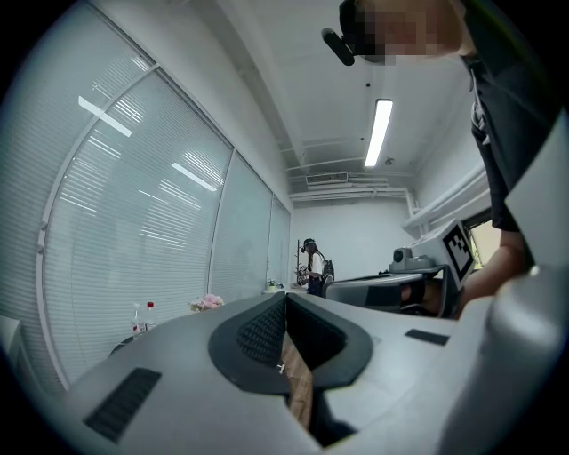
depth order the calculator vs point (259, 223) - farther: No calculator in view
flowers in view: Yep
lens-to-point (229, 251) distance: 1.30 m
